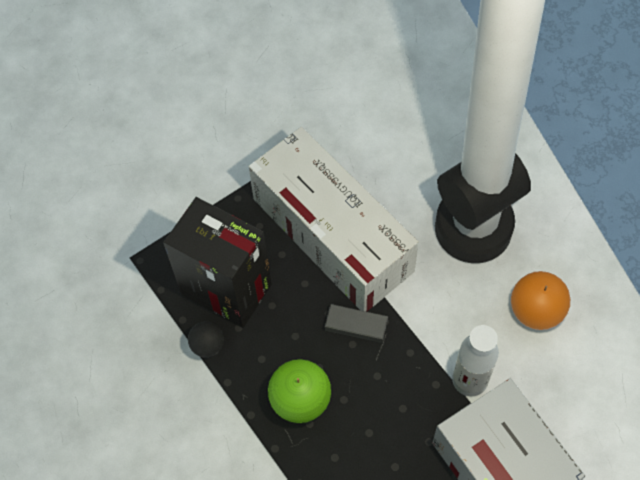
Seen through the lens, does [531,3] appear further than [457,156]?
No

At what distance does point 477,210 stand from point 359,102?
30.4cm

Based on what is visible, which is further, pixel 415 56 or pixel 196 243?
pixel 415 56

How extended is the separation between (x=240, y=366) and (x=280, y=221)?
0.627ft

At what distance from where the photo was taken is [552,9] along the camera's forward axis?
2544mm

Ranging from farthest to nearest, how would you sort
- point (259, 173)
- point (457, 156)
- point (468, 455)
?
point (457, 156), point (259, 173), point (468, 455)

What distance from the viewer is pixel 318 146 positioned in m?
1.34

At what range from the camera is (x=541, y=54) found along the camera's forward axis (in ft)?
8.17

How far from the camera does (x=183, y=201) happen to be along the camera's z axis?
4.642 feet

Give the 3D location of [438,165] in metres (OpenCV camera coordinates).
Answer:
(0.155, -0.097, 1.430)

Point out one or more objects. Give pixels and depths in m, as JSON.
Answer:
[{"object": "box", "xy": [333, 219], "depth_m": 1.297}, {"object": "block", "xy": [356, 323], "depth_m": 1.318}]

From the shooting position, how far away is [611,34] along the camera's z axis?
2510mm

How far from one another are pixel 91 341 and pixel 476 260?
483 mm

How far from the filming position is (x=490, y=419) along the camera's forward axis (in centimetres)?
120.3

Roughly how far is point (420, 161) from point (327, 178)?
0.17 m

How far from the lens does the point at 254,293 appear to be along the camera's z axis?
1307 mm

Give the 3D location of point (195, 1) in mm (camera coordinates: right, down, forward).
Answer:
(-177, -338, 1553)

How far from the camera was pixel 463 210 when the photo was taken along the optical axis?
1.27 meters
